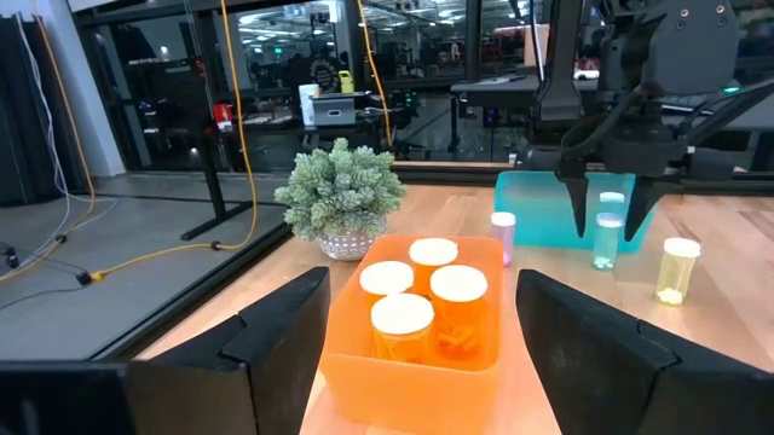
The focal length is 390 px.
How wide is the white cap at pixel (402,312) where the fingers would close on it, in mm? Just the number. 45
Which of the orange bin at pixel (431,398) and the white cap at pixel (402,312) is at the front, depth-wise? orange bin
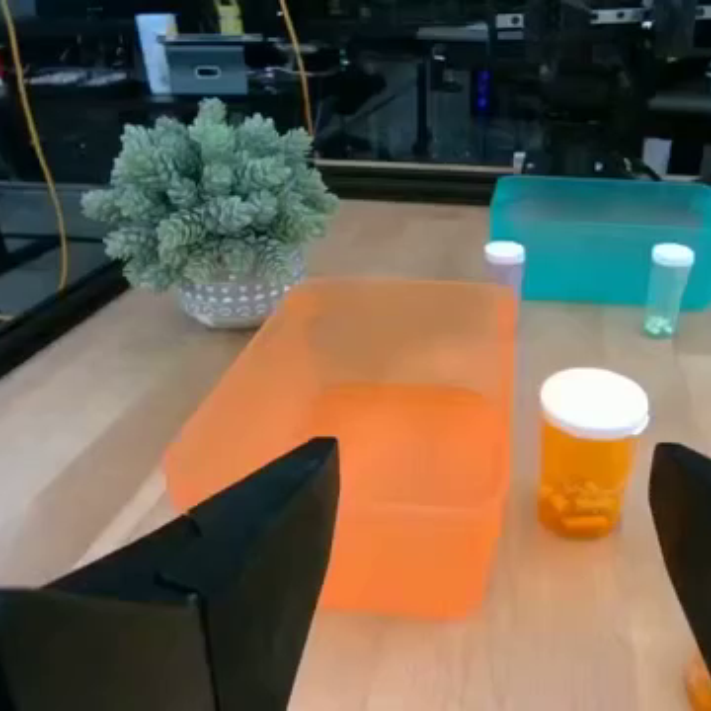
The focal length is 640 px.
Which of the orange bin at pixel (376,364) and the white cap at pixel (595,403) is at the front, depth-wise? white cap
